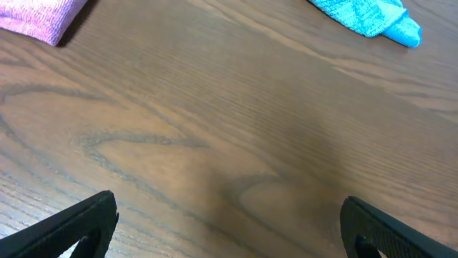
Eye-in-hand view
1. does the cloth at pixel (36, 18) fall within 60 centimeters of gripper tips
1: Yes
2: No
1: Yes
